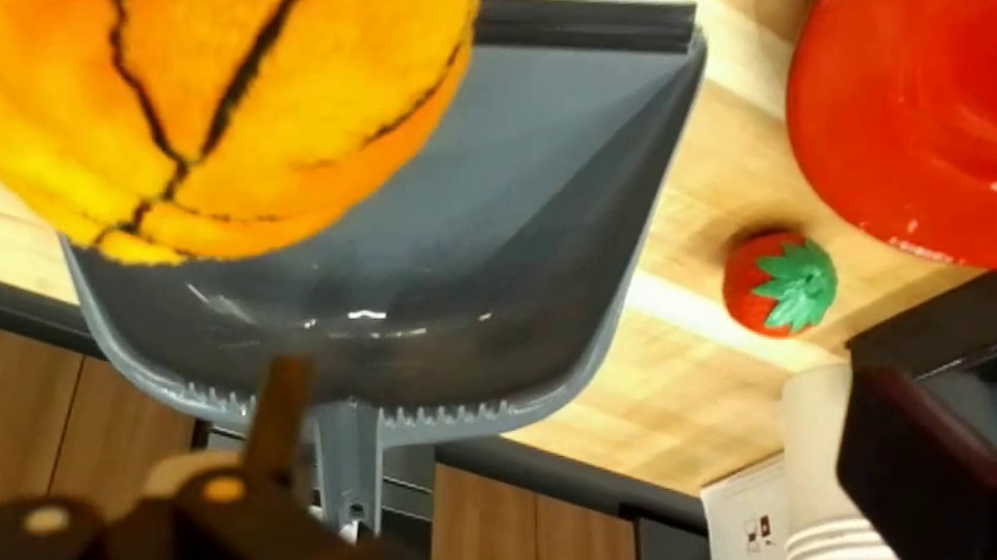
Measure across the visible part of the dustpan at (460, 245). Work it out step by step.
Real span ≈ 23.7 cm
Opposite edges: (179, 409), (689, 113)
Span in the image = sqrt((689 - 179)^2 + (409 - 113)^2) = 590 px
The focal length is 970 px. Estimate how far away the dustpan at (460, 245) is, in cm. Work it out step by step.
Depth = focal length * real span / span in the image = 970 * 23.7 / 590 = 39.0 cm
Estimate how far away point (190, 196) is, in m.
0.23
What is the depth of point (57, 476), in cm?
209.4
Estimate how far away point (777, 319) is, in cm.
39.0
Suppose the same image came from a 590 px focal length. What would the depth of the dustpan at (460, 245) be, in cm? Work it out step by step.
Depth = focal length * real span / span in the image = 590 * 23.7 / 590 = 23.7 cm
